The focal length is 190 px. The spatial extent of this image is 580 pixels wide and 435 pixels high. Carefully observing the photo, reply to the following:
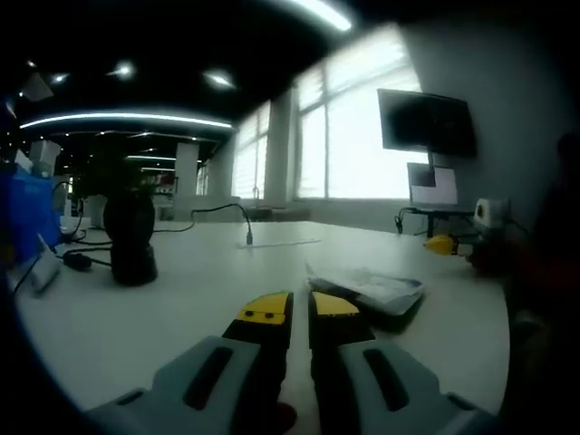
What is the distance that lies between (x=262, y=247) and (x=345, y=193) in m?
1.479

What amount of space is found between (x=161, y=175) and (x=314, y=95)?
4363 millimetres

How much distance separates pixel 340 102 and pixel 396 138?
1.245m

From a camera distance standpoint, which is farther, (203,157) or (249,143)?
(203,157)

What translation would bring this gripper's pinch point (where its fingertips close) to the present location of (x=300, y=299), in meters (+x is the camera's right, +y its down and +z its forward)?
(0.009, 0.073, 0.125)

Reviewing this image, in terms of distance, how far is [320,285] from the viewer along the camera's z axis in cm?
23.2

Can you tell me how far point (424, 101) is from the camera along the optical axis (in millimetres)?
819

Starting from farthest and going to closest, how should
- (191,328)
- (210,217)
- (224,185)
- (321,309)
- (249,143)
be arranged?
1. (224,185)
2. (249,143)
3. (210,217)
4. (191,328)
5. (321,309)

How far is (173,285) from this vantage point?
24.1 centimetres

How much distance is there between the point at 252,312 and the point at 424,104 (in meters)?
1.280

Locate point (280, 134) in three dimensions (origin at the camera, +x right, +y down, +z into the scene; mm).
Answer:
(-225, -1128, 2656)

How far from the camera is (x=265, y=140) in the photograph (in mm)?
3114

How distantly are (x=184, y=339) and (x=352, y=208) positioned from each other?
1774 millimetres

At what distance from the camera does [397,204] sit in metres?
1.396

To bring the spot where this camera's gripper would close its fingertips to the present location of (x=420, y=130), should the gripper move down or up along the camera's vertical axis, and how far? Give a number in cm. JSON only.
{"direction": "up", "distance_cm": 51.1}

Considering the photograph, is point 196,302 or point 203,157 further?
point 203,157

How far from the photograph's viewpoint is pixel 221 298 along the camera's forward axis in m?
0.235

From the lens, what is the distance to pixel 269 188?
294.3cm

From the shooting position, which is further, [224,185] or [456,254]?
[224,185]

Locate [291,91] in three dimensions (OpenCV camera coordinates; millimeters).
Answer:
(-66, -1763, 2444)

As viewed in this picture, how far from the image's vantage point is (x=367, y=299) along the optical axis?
0.596ft

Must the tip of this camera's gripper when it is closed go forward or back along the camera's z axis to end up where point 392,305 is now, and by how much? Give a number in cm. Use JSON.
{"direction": "forward", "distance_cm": 4.4}

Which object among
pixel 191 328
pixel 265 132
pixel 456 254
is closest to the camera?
pixel 191 328

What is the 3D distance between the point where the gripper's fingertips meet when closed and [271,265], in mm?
290

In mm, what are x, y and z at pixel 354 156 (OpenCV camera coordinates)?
(574, -537, 1757)

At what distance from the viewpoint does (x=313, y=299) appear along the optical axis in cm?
10.2

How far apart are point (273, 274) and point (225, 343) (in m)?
0.298
